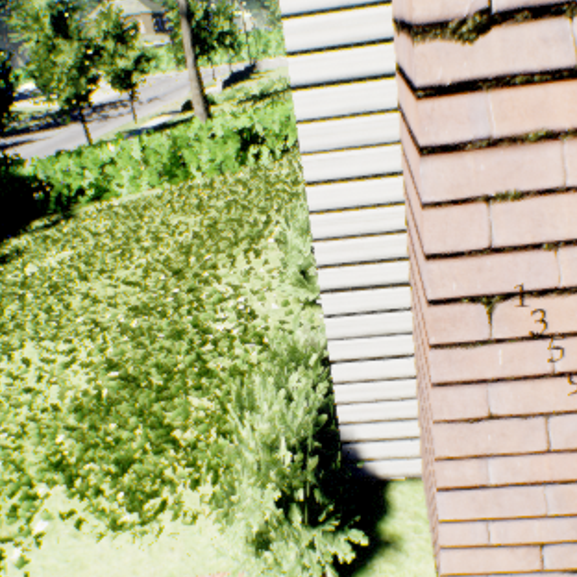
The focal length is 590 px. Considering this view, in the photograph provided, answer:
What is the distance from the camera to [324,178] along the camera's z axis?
331 centimetres

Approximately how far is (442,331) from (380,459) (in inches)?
79.6

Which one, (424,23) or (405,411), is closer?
(424,23)

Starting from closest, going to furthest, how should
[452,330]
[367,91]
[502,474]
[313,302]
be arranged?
[452,330]
[502,474]
[367,91]
[313,302]

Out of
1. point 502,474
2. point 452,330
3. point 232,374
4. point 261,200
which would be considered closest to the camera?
point 452,330

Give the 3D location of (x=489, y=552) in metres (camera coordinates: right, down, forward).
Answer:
(1.01, 1.32, 2.83)

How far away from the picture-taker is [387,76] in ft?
10.1

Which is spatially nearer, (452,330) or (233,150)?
(452,330)

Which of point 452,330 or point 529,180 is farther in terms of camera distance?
point 452,330

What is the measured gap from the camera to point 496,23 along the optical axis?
6.20 ft

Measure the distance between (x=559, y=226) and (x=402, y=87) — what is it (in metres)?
0.99

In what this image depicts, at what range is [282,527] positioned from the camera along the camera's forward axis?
3.46 metres

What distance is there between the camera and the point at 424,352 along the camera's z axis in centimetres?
272

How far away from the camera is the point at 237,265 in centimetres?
857

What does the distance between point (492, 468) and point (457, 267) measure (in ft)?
3.36

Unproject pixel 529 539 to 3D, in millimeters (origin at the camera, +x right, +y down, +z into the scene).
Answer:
(1186, 1231, 2773)

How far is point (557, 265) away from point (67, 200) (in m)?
18.4

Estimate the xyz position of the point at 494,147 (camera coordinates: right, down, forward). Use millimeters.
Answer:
(720, -484, 2044)

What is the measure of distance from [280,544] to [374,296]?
1569mm

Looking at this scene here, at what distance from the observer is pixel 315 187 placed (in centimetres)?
334

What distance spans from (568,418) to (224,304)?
5326 millimetres

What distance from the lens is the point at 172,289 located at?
8324mm

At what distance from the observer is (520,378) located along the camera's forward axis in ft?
7.90
